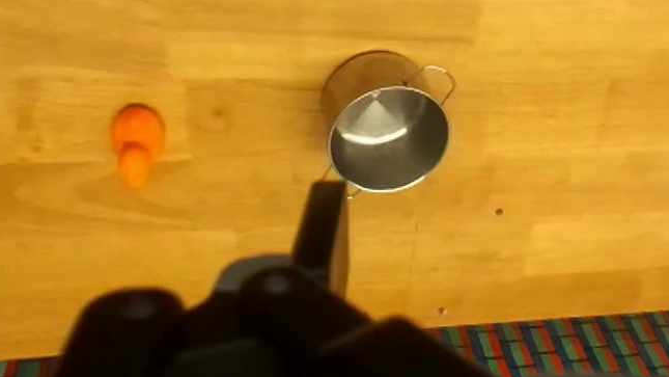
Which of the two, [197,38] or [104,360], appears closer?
[104,360]

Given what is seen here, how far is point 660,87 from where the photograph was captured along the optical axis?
0.667m

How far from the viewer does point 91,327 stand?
108 mm

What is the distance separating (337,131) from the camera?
2.026ft

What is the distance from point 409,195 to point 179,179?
20.5cm

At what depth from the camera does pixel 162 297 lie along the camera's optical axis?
11.5cm

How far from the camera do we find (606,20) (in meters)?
0.618

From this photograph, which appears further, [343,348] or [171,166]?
[171,166]

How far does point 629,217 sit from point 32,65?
0.567 meters

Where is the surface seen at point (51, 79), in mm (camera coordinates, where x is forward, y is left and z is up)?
(595, 213, 84)

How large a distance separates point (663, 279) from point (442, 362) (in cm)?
81.9

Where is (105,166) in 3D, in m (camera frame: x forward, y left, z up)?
(0.649, 0.187, 0.019)

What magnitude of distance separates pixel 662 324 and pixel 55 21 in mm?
916

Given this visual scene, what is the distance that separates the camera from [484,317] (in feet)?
2.694

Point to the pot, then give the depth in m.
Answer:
[386,135], 0.648 m

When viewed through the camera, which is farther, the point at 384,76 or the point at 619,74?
the point at 619,74

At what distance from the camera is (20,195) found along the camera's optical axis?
0.656 metres

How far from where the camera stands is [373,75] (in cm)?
58.6
